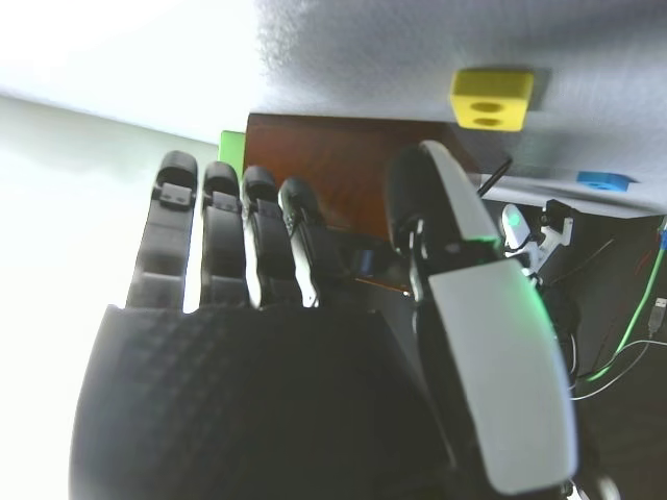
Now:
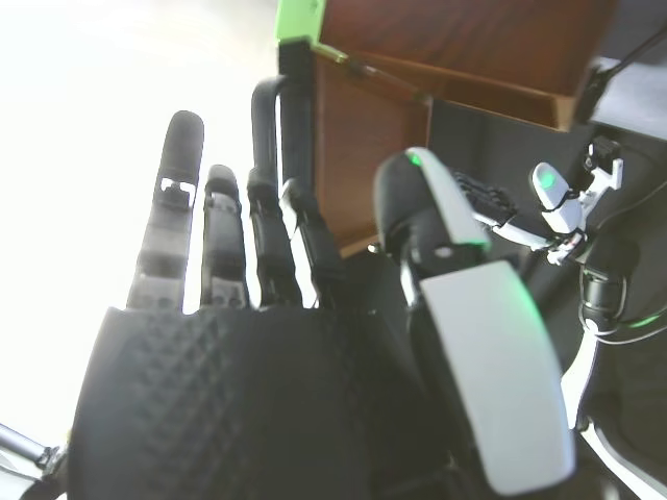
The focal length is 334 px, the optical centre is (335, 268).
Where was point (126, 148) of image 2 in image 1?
[95, 280]
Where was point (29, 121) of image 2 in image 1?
[8, 268]
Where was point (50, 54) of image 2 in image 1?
[29, 214]
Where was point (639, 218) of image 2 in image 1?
[575, 278]
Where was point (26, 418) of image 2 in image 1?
out of view
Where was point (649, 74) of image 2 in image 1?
[521, 181]
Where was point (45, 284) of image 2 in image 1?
[13, 414]
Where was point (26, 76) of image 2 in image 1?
[7, 233]
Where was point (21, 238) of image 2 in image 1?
out of view
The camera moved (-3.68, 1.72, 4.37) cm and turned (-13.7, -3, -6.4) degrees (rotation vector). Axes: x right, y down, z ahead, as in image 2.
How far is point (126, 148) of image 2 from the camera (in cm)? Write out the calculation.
Match in image 1: (95, 280)
Lens distortion: too large to triangulate
Estimated depth ≈ 32.4 cm
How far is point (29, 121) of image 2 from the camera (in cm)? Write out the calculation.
Match in image 1: (8, 268)
Lens distortion: too large to triangulate
Estimated depth ≈ 26.4 cm
